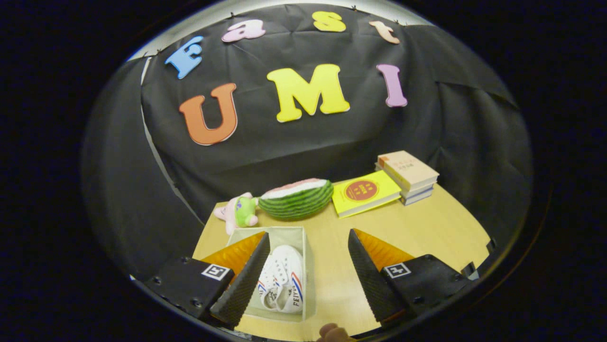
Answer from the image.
How far is the yellow book from where the picture was taken, in cm?
57 cm.
What's your best estimate of how long the watermelon-slice plush is, in cm?
27 cm.
If I drew a straight line from the yellow book seen at (364, 192) to the watermelon-slice plush seen at (297, 198), how long would it be, in cm?
27 cm.
depth of the watermelon-slice plush
(in cm)
51 cm.
